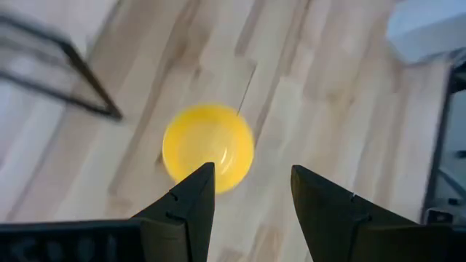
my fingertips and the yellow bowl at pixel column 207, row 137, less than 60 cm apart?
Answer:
yes
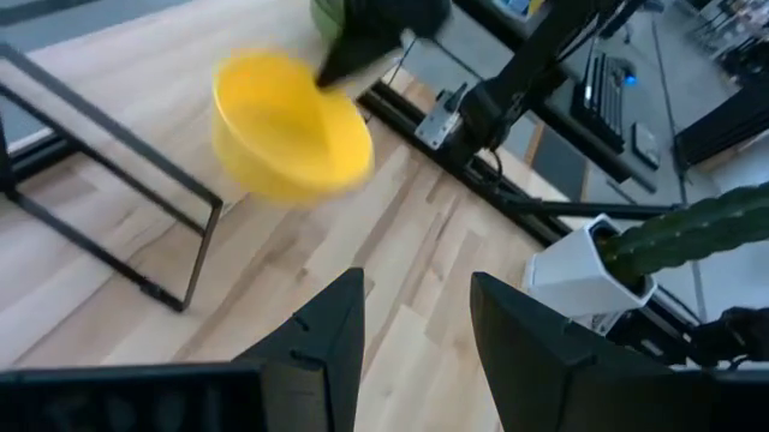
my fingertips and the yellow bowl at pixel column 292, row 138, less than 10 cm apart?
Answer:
no
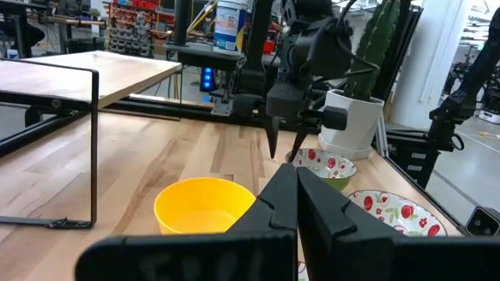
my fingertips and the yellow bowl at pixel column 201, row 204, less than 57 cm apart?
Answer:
yes
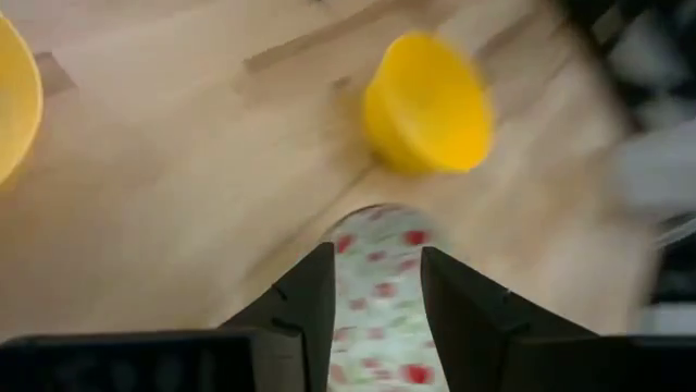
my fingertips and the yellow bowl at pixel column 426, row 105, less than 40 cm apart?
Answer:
yes
